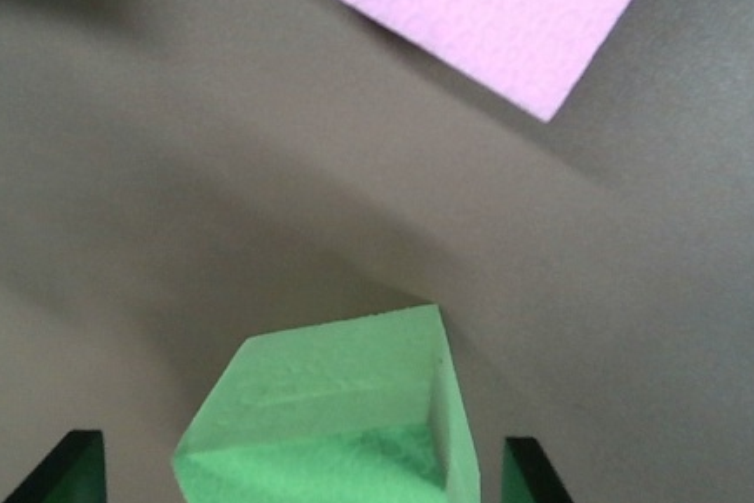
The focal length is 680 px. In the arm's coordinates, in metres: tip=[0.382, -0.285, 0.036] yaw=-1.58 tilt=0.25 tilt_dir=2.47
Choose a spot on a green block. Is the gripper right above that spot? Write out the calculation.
Green block: at (328, 474)
Where the gripper would land: (304, 471)
Offset right in the image ~ 0.009 m
Offset up in the image ~ 0.012 m
Image right, in the arm's axes = (cos(yaw), sin(yaw)) = (cos(-1.58), sin(-1.58)) = (-0.009, -1.000)
Image up, in the arm's axes = (-sin(yaw), cos(yaw)) = (1.000, -0.009)
Move = offset right * image right + offset up * image up = 0.009 * (-0.009, -1.000) + 0.012 * (1.000, -0.009) = (0.012, -0.009) m
Target = tip + move = (0.382, -0.285) + (0.012, -0.009) = (0.394, -0.294) m
Length of the move = sqrt(0.012**2 + (-0.009)**2) = 0.015 m
Lined up (within 0.02 m)? 0.015 < 0.02, so yes
